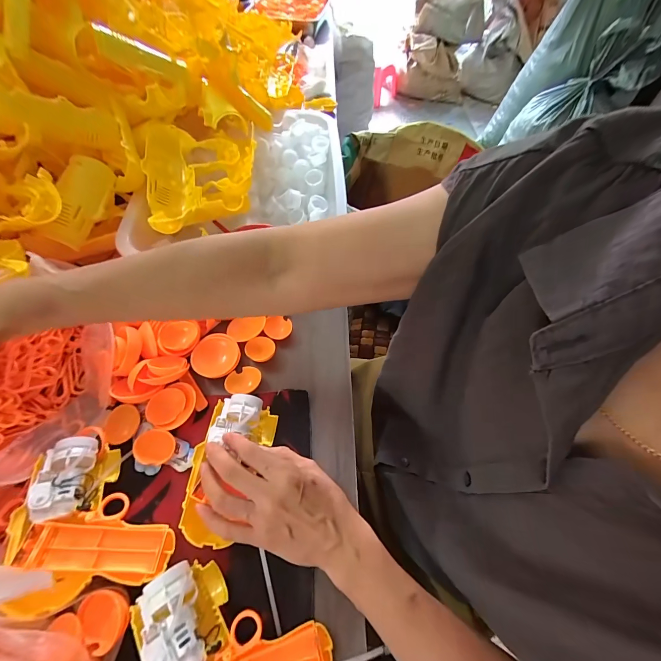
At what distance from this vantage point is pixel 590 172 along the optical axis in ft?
0.552

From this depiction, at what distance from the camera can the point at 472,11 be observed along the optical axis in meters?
1.950

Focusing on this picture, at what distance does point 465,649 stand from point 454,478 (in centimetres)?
12.5

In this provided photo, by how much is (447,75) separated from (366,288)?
8.249ft

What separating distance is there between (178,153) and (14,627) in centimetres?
52.2

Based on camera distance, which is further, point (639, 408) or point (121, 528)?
point (121, 528)

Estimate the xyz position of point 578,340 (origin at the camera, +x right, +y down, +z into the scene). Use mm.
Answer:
(125, 5, 158)

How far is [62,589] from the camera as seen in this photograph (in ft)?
0.902

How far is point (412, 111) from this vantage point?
6.863ft

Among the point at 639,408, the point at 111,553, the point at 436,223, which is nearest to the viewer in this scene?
the point at 639,408

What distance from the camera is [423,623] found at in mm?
242

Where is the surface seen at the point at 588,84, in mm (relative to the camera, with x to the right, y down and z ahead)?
(1040, -994, 1266)

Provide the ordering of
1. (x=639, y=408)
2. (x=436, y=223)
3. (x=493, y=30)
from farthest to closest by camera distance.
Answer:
(x=493, y=30) > (x=436, y=223) > (x=639, y=408)

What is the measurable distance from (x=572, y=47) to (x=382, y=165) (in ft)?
3.941

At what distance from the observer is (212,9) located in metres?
0.628

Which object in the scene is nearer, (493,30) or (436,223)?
(436,223)

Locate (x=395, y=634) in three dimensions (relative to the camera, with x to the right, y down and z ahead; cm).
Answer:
(5.1, 23.7, 24.4)

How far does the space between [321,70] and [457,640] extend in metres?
1.002

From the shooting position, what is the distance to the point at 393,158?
867mm

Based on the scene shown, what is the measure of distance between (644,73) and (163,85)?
1.629 metres

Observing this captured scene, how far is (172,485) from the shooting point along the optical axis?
0.329 metres

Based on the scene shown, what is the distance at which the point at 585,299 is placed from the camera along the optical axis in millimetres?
153

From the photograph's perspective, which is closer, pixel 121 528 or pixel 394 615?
pixel 394 615
